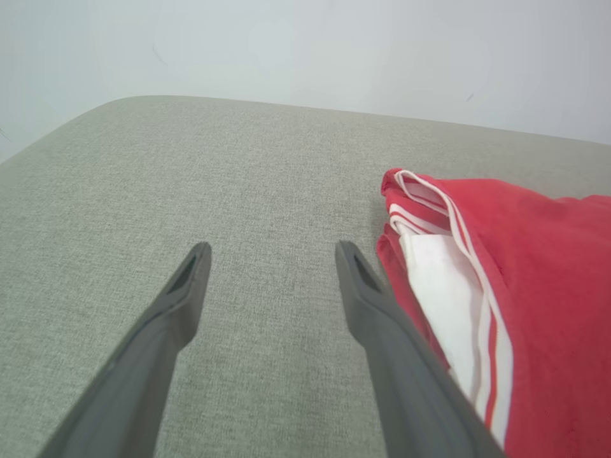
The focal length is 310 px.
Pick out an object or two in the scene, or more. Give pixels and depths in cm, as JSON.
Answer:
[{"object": "garment", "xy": [562, 306], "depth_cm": 16.4}]

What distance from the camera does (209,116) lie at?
0.369 metres

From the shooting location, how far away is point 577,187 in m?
0.302

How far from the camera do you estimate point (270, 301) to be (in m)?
0.176

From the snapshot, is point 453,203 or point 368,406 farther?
point 453,203

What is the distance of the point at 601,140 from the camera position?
0.636 m

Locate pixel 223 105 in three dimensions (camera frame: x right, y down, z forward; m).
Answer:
(-0.109, -0.164, 0.407)

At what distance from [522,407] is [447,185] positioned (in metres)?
0.133

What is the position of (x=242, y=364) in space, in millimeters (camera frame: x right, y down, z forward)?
(-32, 69, 151)

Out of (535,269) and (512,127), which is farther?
(512,127)

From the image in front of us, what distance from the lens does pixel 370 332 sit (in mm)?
80

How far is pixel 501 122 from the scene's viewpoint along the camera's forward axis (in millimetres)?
627

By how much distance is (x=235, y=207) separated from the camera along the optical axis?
0.229 meters

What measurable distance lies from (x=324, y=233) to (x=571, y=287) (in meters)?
0.138

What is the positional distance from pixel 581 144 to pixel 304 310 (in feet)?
1.428

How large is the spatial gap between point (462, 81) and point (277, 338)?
0.611 meters

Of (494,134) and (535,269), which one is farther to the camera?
(494,134)

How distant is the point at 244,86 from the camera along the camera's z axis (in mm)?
603
